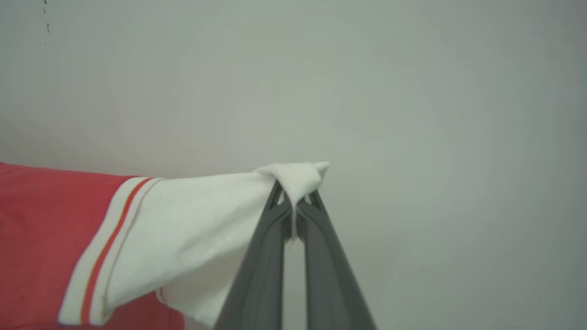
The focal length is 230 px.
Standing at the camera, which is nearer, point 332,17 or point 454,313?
point 332,17

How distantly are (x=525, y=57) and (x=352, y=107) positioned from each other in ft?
0.637

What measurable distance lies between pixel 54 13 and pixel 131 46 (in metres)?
0.099

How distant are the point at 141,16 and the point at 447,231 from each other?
0.448 m

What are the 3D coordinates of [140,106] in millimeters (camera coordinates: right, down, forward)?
(-178, -67, 259)

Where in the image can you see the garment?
(183, 229)

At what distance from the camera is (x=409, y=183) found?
27.5 cm

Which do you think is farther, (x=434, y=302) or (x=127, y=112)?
(x=434, y=302)

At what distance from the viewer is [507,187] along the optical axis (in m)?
0.273

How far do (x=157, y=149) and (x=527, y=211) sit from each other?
19.05 inches

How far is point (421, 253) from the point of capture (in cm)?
30.1

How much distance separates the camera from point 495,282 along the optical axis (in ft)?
1.023

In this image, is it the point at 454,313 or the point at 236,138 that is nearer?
the point at 236,138

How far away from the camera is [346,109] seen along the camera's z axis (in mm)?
255

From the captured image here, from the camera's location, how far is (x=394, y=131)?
10.25 inches

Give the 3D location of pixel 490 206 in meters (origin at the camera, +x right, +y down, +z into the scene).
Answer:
(0.257, 0.057, 0.280)

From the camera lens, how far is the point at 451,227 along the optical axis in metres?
0.289

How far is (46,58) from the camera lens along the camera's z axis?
24.7 cm
